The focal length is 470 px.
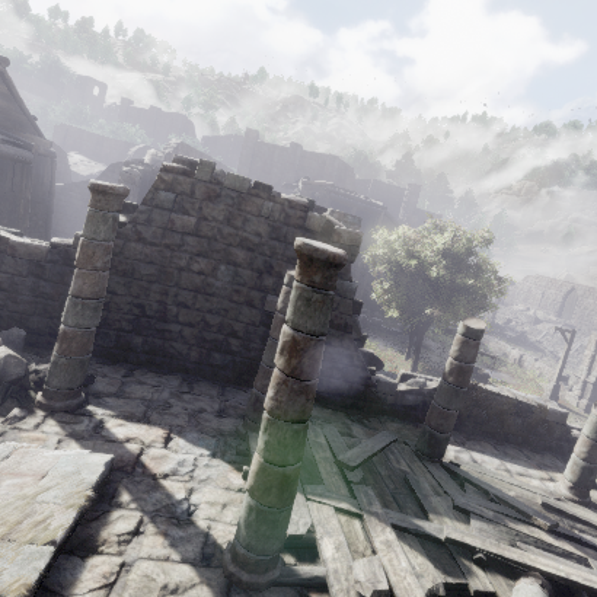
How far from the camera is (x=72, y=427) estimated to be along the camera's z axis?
824cm

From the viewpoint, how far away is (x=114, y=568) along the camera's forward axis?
542cm

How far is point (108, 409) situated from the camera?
356 inches

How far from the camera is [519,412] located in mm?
12104

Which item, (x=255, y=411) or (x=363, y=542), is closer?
(x=363, y=542)

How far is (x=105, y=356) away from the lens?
11.4m

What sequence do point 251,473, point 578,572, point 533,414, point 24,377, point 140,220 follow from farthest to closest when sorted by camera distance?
1. point 533,414
2. point 140,220
3. point 24,377
4. point 578,572
5. point 251,473

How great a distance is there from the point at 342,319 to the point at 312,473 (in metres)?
4.36

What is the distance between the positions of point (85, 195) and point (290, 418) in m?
33.6

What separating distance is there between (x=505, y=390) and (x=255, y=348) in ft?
23.3

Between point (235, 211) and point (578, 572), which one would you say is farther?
point (235, 211)

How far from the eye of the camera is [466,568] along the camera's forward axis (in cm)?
624

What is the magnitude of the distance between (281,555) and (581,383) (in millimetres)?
28840

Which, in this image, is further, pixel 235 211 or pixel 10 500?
pixel 235 211

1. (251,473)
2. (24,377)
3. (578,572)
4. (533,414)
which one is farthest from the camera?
(533,414)

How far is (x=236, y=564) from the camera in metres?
5.54

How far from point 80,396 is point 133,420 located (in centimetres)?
104

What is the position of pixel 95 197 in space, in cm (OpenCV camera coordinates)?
(-328, -168, 827)

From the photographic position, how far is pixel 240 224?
11014mm

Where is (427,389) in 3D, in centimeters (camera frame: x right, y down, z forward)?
(344, 240, 1192)

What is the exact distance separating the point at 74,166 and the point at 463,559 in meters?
51.6

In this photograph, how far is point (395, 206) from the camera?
2364 inches

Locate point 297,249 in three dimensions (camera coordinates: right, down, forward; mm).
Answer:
(24, -522, 5035)
